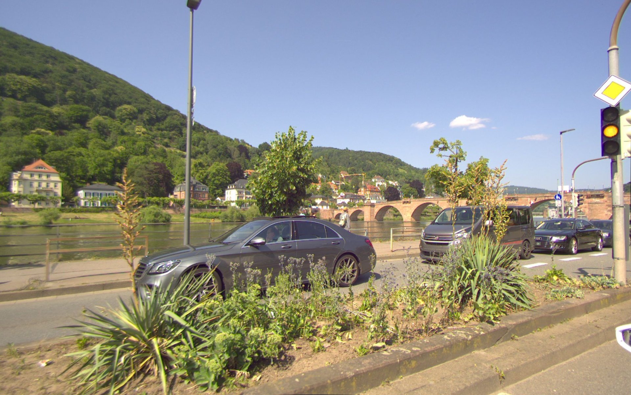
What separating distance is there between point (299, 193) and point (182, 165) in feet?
17.6

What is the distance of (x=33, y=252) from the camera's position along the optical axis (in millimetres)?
9213

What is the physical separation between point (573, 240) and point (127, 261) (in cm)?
1715

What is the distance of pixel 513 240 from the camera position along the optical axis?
37.4 ft

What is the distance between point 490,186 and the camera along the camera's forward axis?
15.1 ft

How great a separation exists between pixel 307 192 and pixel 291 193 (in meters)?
1.31

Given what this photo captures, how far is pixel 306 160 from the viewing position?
1326 cm

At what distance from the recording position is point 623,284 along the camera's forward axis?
199 inches

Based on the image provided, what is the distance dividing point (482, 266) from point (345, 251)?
137 inches

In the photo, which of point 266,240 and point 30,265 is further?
point 30,265

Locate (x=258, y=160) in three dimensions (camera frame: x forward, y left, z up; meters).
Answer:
(13.23, 2.42, 1.56)

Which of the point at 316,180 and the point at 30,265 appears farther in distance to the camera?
the point at 316,180

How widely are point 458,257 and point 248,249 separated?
11.5 feet

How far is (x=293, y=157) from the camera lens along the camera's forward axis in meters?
12.9

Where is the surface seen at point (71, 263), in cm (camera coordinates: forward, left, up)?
(917, 698, -172)

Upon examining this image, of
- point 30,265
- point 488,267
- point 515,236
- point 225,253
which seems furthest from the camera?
point 515,236

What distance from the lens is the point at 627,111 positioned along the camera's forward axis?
231 inches

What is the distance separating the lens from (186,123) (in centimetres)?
899

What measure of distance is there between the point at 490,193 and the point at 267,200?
9069 millimetres

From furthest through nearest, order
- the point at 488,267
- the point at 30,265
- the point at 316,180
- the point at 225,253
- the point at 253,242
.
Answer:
the point at 316,180 > the point at 30,265 > the point at 253,242 > the point at 225,253 > the point at 488,267

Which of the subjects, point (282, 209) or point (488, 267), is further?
point (282, 209)

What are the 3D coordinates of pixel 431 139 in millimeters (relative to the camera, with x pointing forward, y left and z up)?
(20134, -7074, 3636)

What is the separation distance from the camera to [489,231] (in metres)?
4.46
